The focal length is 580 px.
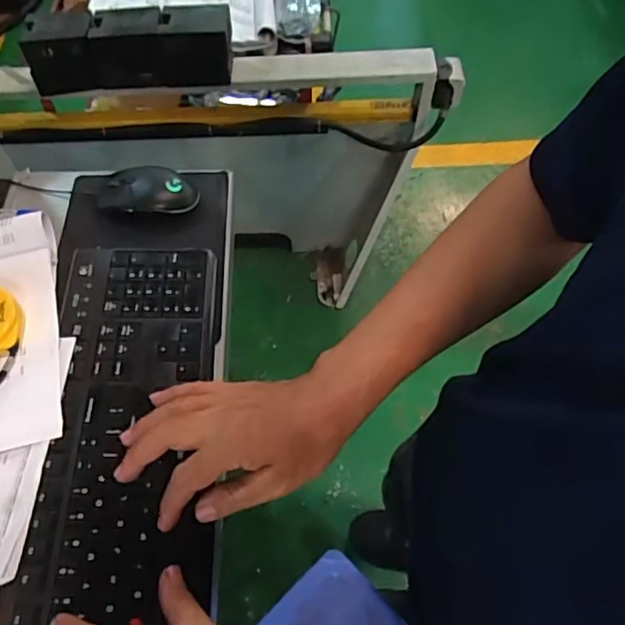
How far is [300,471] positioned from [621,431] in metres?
0.215

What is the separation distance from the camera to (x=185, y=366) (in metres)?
0.526

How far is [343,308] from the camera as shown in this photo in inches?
72.07

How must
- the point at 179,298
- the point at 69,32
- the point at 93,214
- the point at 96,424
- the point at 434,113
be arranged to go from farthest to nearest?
the point at 434,113 → the point at 69,32 → the point at 93,214 → the point at 179,298 → the point at 96,424

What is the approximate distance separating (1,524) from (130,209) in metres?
0.325

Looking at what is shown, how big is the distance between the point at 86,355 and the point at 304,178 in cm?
117.4

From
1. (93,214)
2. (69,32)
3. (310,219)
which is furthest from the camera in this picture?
(310,219)

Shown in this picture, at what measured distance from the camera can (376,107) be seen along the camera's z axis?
1.354 metres

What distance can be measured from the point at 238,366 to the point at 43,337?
1187 mm

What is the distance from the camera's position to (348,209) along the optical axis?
1749 mm

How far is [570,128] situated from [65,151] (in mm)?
1404

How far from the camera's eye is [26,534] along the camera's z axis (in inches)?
17.52

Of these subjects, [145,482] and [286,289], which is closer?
[145,482]

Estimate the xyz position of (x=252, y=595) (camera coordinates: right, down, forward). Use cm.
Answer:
(-15.2, 66.0, 142.3)

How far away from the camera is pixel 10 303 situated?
515mm

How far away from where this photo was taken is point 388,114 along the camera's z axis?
54.07 inches

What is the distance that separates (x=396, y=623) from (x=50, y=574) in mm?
620

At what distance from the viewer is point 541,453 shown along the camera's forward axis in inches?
13.45

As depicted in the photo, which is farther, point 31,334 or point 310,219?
point 310,219

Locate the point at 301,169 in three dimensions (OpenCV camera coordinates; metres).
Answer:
(-0.038, -0.396, 1.558)

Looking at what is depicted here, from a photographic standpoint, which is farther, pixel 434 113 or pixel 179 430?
pixel 434 113

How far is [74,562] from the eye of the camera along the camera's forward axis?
43.9 centimetres

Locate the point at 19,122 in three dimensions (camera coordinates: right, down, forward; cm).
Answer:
(-77.1, -50.0, 141.0)
